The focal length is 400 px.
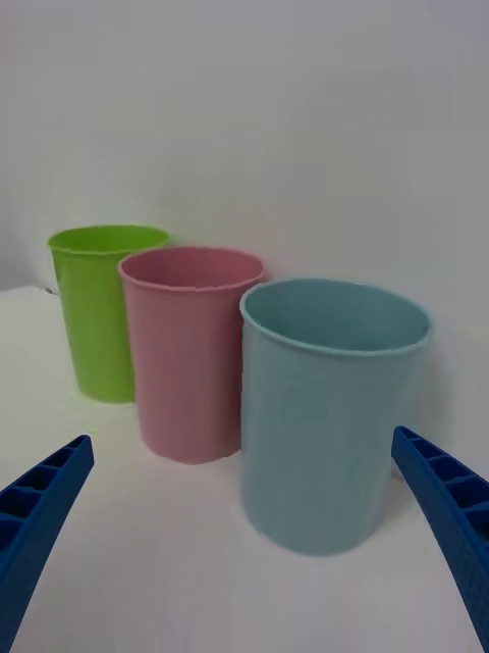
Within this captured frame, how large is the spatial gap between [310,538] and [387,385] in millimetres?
176

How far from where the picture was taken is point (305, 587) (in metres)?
0.348

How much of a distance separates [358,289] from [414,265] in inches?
2.22

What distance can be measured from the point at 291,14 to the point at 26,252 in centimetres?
80.0

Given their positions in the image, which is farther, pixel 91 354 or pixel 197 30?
pixel 91 354

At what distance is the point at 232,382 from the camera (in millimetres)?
442

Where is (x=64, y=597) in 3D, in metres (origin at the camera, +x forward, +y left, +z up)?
(0.332, 0.147, -0.225)

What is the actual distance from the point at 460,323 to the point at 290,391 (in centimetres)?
18.8

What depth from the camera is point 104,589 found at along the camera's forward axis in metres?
0.340

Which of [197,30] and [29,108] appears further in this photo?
[29,108]

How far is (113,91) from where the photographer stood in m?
0.574

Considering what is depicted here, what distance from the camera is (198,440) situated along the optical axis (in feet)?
1.527

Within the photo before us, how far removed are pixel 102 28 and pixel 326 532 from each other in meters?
0.687

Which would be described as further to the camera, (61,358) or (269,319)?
(61,358)

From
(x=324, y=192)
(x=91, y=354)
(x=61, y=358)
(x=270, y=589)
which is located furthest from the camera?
(x=61, y=358)

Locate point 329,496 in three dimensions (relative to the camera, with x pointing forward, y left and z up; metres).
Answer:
(0.344, -0.077, -0.144)

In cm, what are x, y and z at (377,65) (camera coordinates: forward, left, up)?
(35.0, -12.1, 23.3)

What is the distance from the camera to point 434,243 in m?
0.365

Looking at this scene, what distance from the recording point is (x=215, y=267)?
51.4 centimetres

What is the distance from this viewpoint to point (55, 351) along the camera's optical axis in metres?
0.707

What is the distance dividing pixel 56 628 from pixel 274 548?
19.2 centimetres

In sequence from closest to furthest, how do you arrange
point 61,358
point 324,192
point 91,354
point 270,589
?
point 270,589, point 324,192, point 91,354, point 61,358

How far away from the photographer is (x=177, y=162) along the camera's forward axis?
538 millimetres
